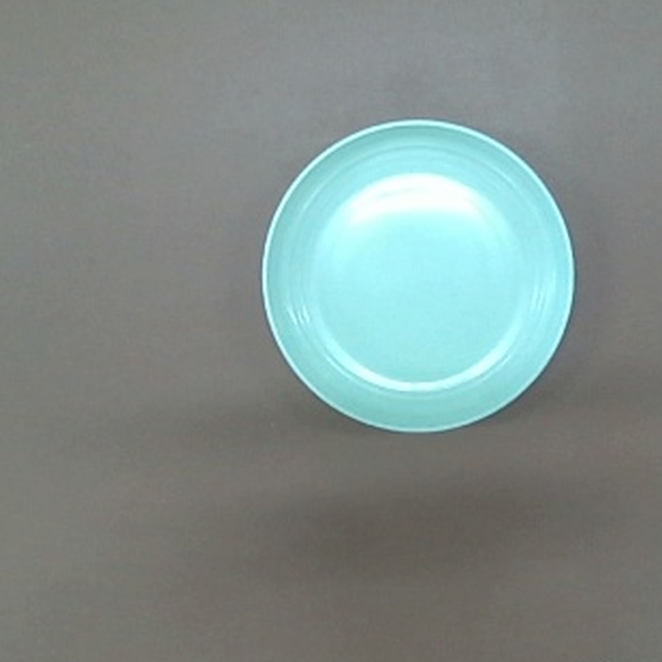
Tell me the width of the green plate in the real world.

197 millimeters.

